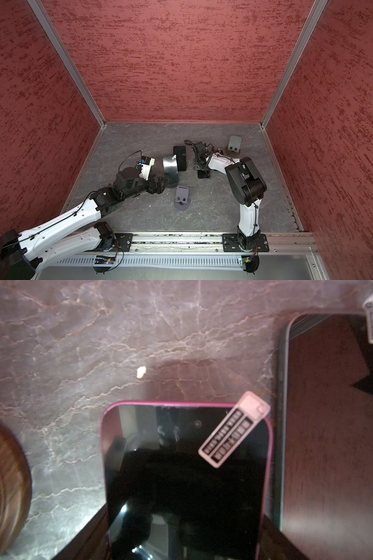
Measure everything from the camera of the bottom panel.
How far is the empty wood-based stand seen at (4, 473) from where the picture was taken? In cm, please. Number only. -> 8.5
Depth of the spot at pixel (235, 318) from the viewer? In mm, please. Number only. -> 99
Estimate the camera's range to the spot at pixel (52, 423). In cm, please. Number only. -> 9.3
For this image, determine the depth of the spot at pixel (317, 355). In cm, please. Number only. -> 9.5
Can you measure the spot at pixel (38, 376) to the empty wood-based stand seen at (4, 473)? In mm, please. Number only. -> 56
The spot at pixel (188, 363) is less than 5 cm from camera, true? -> no
